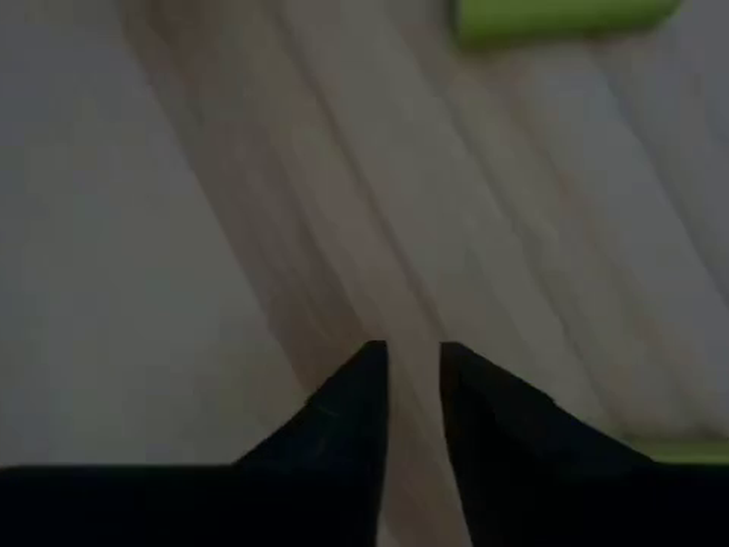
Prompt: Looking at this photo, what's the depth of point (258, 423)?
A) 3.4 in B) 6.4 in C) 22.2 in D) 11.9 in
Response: B

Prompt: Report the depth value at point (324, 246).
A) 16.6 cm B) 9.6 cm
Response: A

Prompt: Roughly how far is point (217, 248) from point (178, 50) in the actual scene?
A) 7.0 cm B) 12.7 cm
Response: A

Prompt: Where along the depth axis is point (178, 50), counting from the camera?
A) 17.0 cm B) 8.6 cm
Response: A

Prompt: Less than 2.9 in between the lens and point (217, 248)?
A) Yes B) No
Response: B

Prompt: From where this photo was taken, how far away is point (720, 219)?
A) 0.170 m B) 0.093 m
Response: A

